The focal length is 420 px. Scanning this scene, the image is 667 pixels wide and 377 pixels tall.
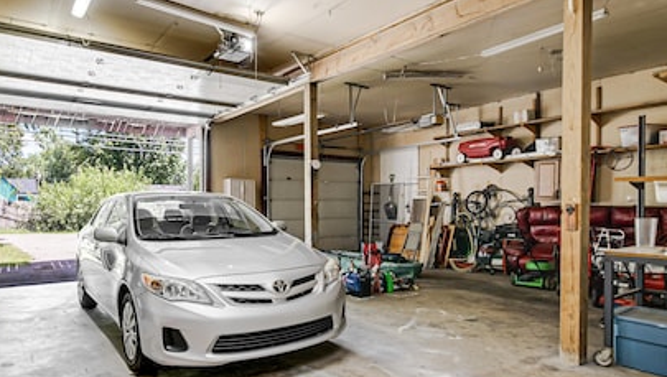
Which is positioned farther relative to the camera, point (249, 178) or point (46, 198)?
point (46, 198)

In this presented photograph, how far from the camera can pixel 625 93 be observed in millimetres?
6727

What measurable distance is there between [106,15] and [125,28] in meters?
0.34

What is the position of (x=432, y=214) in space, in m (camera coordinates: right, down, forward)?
(1.91, 0.53, 8.61)

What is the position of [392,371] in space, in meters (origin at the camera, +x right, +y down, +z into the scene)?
(0.39, 1.27, 2.98)

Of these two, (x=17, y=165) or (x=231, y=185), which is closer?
(x=231, y=185)

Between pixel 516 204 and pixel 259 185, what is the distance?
16.2ft

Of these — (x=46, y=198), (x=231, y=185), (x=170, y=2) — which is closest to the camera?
(x=170, y=2)

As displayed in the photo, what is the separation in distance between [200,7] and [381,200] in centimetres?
722

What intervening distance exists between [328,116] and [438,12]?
536 cm

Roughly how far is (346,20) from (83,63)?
3.00 m

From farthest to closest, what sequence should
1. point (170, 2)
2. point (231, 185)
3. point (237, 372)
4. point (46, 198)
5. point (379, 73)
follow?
point (46, 198), point (231, 185), point (379, 73), point (170, 2), point (237, 372)

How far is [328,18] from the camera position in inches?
177

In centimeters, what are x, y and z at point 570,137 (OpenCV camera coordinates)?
(168, -37, 320)

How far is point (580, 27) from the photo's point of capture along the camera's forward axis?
3.17 meters

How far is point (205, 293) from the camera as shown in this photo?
101 inches

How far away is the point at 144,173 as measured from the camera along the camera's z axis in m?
13.9

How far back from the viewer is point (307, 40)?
5056mm

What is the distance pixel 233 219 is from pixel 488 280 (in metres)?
4.55

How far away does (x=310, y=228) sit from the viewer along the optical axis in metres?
5.51

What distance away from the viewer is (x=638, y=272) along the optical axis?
3.94 m

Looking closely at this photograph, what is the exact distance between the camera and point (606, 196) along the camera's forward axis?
688 centimetres

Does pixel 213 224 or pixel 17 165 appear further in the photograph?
pixel 17 165
